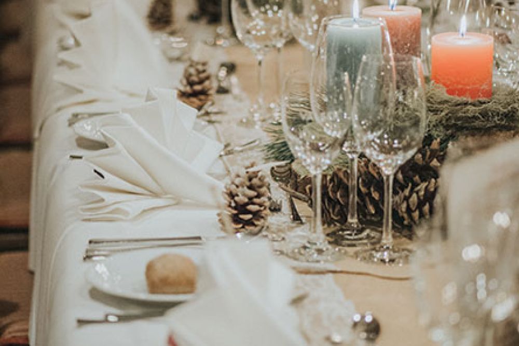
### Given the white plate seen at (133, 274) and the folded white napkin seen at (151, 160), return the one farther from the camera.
folded white napkin

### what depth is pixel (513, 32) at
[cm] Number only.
176.2

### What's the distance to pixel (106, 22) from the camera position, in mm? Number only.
2092

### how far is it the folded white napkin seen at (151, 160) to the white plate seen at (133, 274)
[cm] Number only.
26.2

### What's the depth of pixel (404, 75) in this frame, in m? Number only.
1.424

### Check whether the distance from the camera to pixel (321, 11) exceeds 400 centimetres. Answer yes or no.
no

